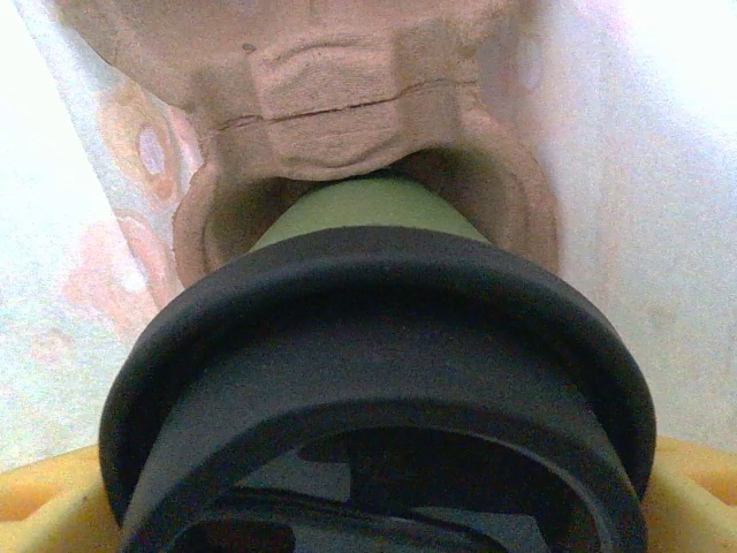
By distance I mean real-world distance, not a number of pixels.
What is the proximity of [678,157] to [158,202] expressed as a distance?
185 mm

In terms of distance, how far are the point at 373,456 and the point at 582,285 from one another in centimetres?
14.1

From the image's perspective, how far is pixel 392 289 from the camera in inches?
2.49

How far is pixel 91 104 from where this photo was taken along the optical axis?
146 millimetres

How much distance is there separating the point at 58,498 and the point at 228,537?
0.025 metres

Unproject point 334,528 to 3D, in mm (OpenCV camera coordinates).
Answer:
(-6, 38, 68)

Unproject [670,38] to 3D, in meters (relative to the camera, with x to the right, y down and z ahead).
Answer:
(0.092, -0.073, 0.137)

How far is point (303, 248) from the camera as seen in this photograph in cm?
6.5

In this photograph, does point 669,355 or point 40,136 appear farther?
point 669,355

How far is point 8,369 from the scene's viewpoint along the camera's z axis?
0.201m

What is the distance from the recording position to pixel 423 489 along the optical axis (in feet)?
0.231

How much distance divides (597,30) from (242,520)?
0.158 meters

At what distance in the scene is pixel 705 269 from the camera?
0.175m

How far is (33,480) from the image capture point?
0.070m

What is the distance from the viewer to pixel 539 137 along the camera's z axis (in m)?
0.152

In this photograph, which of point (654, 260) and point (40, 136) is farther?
point (654, 260)

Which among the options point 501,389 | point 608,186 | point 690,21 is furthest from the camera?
point 608,186
